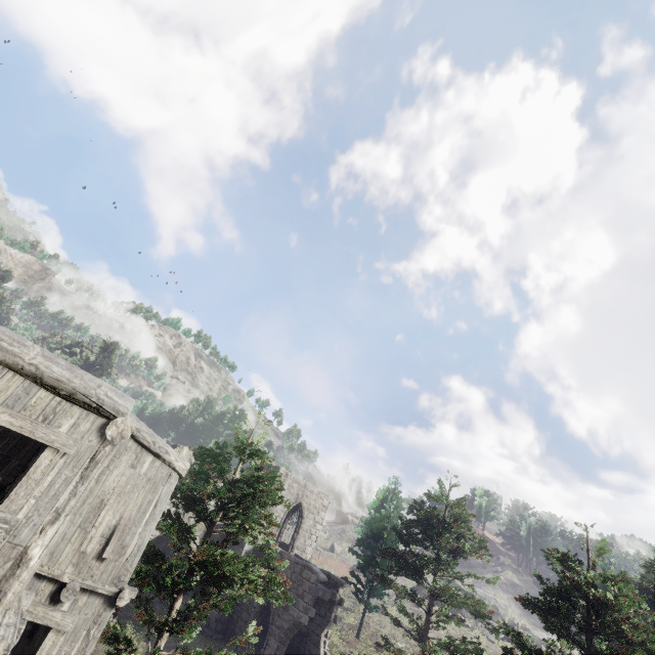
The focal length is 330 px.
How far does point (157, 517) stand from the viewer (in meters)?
7.74

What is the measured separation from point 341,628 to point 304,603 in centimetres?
1112

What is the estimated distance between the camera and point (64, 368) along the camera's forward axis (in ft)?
17.5

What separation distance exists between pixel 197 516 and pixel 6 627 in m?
7.35

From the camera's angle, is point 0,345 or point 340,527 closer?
point 0,345

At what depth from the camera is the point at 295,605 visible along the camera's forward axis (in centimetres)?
1767

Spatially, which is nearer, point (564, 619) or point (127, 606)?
point (564, 619)

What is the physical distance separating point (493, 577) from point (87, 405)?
21.1 metres

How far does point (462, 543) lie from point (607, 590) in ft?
38.2

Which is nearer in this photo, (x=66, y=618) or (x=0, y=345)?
(x=0, y=345)

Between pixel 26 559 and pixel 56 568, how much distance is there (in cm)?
262

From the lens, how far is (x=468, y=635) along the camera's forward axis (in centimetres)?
3388

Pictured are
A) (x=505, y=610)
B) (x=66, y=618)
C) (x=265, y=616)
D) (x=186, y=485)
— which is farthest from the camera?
(x=505, y=610)

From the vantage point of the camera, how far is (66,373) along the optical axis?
17.4 feet

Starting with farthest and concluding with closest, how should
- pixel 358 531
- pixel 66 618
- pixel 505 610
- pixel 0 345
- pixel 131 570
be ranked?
1. pixel 505 610
2. pixel 358 531
3. pixel 131 570
4. pixel 66 618
5. pixel 0 345

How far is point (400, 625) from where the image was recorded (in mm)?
16625

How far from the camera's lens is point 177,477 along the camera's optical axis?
822 cm

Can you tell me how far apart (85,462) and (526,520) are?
296ft

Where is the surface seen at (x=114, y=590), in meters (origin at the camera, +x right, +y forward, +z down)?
(-4.48, 6.88, 5.51)

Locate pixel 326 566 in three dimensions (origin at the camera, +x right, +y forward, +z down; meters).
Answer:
(-0.07, 44.56, 32.52)

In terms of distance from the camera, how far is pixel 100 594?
6.79 metres

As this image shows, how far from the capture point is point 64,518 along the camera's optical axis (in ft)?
16.2

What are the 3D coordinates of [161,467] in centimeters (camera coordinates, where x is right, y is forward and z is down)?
(-408, 803, 343)
